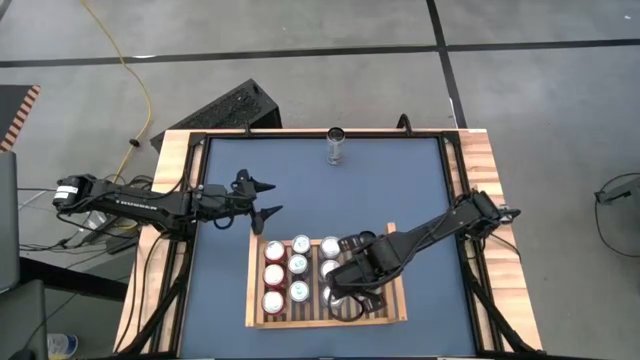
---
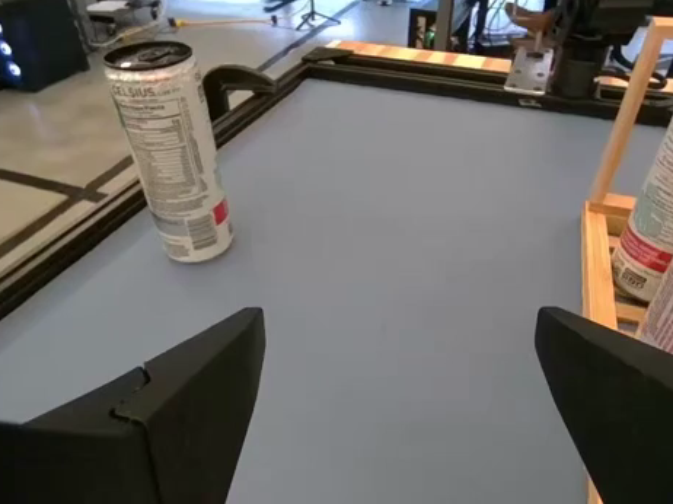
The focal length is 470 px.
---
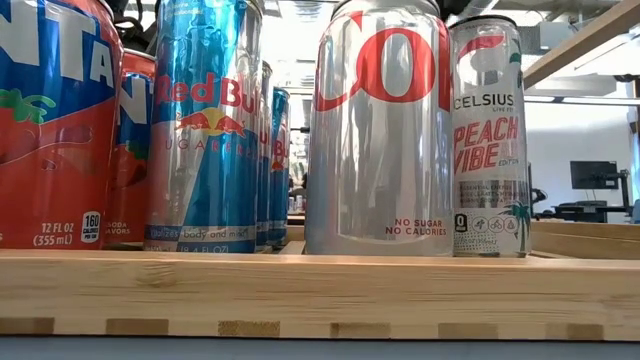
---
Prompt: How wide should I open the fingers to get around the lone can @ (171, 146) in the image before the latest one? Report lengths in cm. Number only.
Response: 5.7

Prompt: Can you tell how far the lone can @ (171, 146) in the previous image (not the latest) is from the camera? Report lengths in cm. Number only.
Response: 31.6

